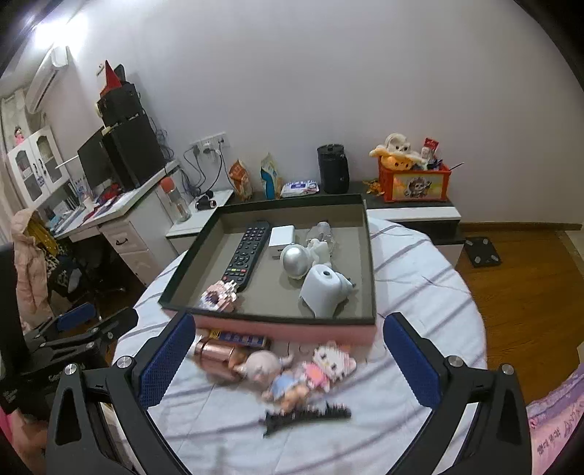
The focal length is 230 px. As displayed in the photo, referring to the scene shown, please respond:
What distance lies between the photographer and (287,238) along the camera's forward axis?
362 millimetres

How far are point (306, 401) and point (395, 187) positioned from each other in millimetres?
936

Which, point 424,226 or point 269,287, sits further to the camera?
point 424,226

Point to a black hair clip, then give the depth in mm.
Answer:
(307, 415), 180 mm

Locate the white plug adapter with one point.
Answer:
[281, 238]

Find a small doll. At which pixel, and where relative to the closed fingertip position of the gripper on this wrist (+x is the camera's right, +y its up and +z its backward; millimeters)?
(268,369), offset (-21, -86, -80)

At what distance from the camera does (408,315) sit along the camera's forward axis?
24.0 centimetres

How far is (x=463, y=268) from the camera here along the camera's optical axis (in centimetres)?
100.5

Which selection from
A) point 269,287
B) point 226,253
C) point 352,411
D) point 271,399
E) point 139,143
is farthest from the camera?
point 139,143

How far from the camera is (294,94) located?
0.883m

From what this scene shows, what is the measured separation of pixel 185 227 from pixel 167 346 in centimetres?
115.0

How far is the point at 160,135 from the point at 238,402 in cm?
142.7

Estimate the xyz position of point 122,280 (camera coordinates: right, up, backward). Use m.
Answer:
(-1.487, -0.267, -1.613)

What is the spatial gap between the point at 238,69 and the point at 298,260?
1058 mm

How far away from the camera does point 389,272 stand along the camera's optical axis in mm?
294

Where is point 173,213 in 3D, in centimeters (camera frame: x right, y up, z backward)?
(-63.0, 20.3, -112.5)

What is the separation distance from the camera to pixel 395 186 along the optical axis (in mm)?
883

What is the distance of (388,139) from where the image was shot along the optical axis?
0.789 meters

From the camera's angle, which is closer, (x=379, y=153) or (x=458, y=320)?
(x=458, y=320)

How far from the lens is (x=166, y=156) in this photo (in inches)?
45.75

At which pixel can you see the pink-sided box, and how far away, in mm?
(292, 331), 233 mm
